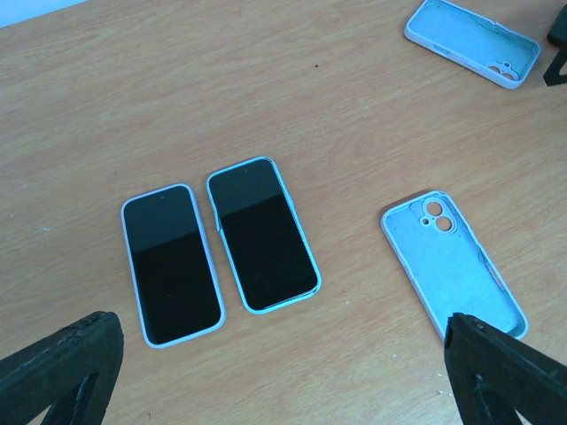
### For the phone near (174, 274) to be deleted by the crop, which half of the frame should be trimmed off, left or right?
left

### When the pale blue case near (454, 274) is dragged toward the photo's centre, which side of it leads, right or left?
left

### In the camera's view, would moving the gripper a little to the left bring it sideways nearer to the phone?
yes

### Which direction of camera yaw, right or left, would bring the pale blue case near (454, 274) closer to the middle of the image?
right

